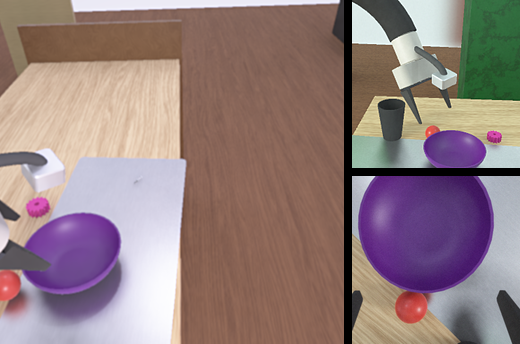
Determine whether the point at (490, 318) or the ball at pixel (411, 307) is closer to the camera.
The ball at pixel (411, 307)

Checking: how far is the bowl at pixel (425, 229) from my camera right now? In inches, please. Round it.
About 8 in

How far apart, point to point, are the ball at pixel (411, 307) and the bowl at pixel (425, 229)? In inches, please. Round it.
About 4 in

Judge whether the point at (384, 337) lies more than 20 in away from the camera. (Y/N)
N

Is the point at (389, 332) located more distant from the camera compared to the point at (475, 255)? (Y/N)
Y

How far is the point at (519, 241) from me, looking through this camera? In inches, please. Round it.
About 8 in

